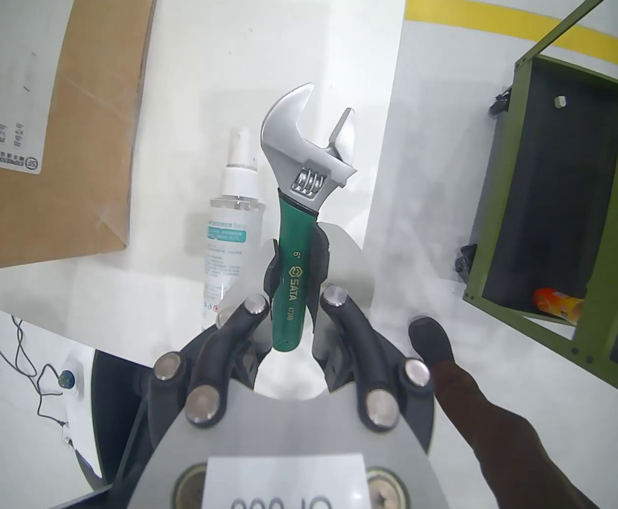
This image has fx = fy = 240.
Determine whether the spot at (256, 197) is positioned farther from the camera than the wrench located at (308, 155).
yep
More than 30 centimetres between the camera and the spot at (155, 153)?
nope
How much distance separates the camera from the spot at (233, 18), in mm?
163 millimetres
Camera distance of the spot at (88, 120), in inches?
5.5 inches
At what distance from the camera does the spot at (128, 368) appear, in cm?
56.6 centimetres
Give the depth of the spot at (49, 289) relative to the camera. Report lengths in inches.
8.3 inches
